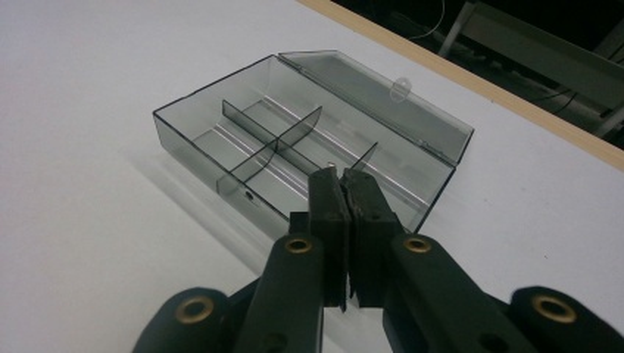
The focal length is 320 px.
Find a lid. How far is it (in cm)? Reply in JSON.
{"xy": [436, 131], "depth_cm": 32.8}
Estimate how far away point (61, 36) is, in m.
0.32
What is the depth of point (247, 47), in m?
0.37
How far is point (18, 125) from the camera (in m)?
0.24
